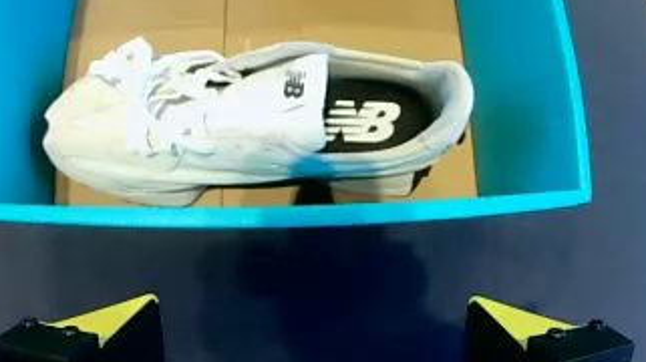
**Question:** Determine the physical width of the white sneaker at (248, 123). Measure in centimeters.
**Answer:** 7.9 cm

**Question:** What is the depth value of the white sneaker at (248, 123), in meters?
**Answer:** 0.218 m

